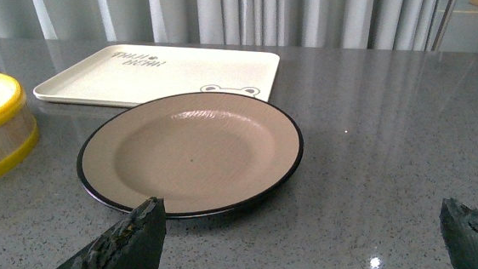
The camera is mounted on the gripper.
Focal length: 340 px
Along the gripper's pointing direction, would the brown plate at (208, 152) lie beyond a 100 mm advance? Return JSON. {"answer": true}
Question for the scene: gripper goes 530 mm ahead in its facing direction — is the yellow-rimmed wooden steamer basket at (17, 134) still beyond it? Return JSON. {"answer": false}
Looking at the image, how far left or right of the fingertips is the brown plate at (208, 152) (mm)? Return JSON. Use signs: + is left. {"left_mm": 76}
